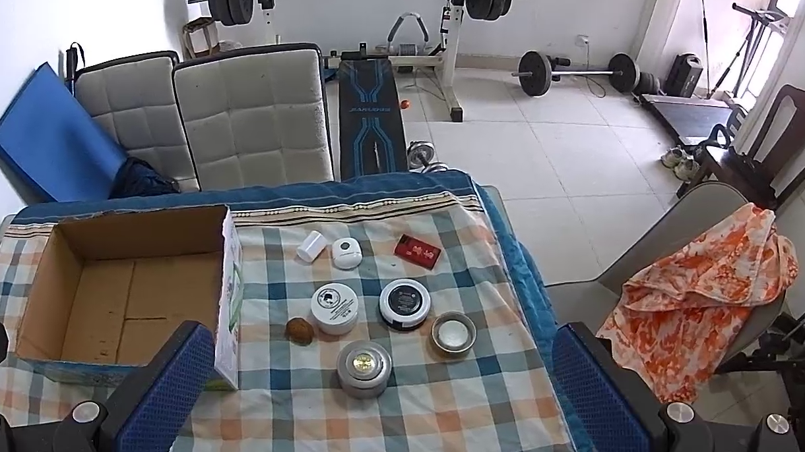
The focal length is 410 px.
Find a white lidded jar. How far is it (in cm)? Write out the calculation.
Position in the image: (334, 308)
Endpoints: (334, 282), (334, 336)
Apparent span = 336 - 282 = 54 px
Real span ≈ 7.7 cm
Depth = focal length · real span / apparent span = 410 · 7.7 / 54 = 58.5 cm
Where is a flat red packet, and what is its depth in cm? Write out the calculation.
Position in the image: (418, 252)
Endpoints: (397, 243), (437, 260)
Apparent span = √((437 - 397)² + (260 - 243)²) = 43 px
Real span ≈ 7.1 cm
Depth = focal length · real span / apparent span = 410 · 7.1 / 43 = 67.7 cm
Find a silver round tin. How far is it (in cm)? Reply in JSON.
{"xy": [363, 368], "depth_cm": 48.3}
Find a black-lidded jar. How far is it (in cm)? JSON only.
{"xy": [404, 304], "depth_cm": 57.4}
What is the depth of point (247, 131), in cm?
104.6
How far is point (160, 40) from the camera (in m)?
1.600
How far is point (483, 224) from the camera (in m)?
0.667
